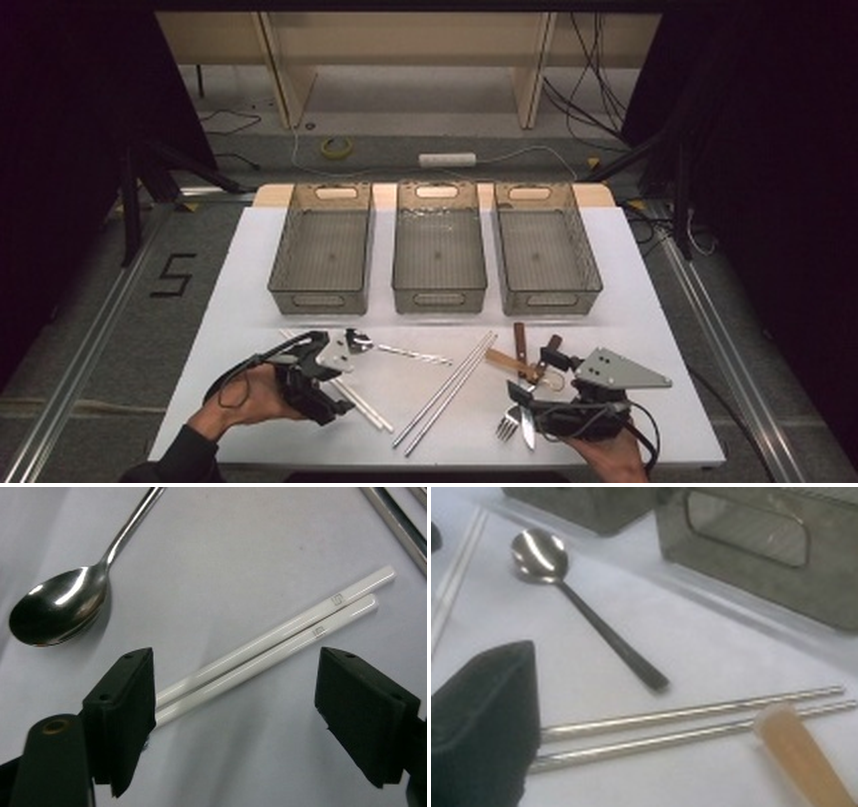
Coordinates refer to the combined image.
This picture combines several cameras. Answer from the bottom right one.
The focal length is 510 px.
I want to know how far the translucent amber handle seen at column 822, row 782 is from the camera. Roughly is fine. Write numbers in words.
nineteen centimetres
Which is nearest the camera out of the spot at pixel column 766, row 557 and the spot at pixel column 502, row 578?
the spot at pixel column 766, row 557
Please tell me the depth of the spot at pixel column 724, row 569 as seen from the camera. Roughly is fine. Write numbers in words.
thirty-one centimetres
